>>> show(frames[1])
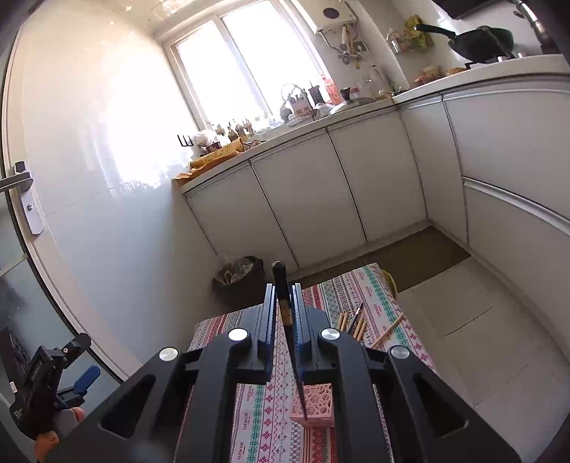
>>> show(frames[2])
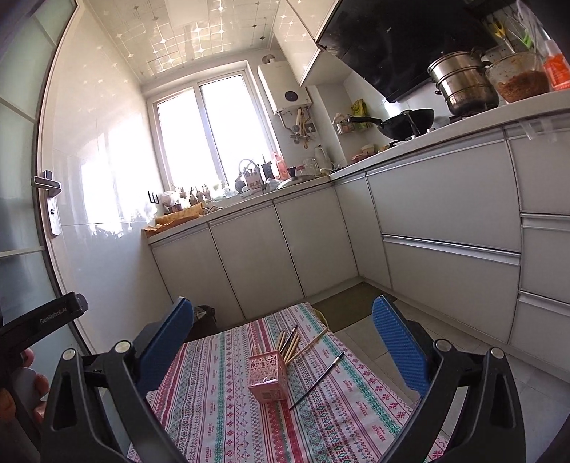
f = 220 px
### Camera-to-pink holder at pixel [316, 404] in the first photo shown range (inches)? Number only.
10.2

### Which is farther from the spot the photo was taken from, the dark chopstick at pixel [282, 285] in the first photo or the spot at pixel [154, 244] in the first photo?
spot at pixel [154, 244] in the first photo

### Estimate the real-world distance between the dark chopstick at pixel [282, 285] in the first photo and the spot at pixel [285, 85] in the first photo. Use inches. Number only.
66.5

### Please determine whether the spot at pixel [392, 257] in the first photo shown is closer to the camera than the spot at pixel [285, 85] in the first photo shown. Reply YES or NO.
YES

